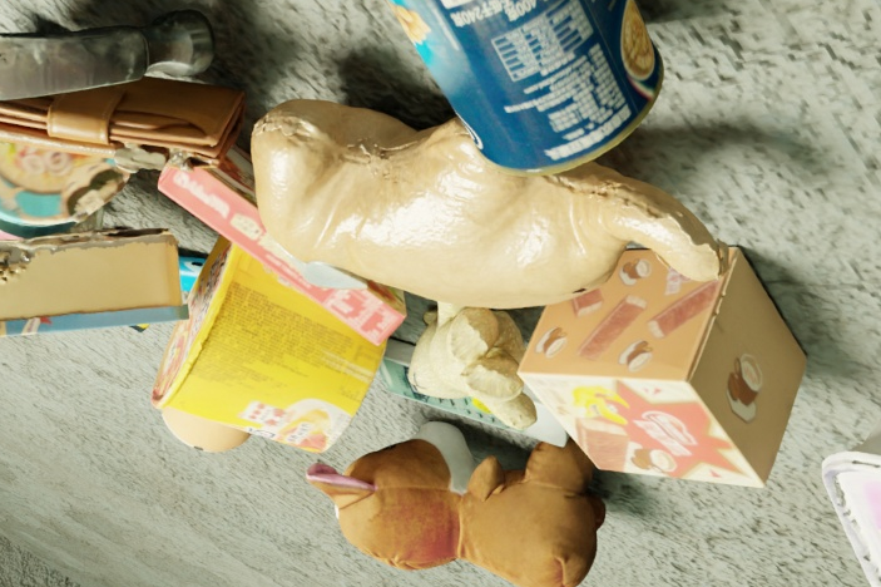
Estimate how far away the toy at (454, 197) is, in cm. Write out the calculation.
Opposite edges: (250, 134), (718, 275)
Physical span ≈ 22.5 cm
Span in the image = √((718 - 250)² + (275 - 134)²) = 489 px
Focal length ≈ 1150 px
Depth = focal length × physical span / span in the image = 1150 × 22.5 / 489 = 52.9 cm
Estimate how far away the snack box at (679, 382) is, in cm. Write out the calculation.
Opposite edges: (519, 367), (805, 367)
Physical span ≈ 14.2 cm
Span in the image = 805 - 519 = 286 px
Depth = focal length × physical span / span in the image = 1150 × 14.2 / 286 = 57.1 cm
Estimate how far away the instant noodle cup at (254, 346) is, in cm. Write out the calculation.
Opposite edges: (175, 325), (349, 423)
Physical span ≈ 12.5 cm
Span in the image = √((349 - 175)² + (423 - 325)²) = 200 px
Depth = focal length × physical span / span in the image = 1150 × 12.5 / 200 = 71.9 cm
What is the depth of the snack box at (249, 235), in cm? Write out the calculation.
Opposite edges: (167, 163), (394, 330)
Physical span ≈ 15.8 cm
Span in the image = √((394 - 167)² + (330 - 163)²) = 282 px
Depth = focal length × physical span / span in the image = 1150 × 15.8 / 282 = 64.4 cm
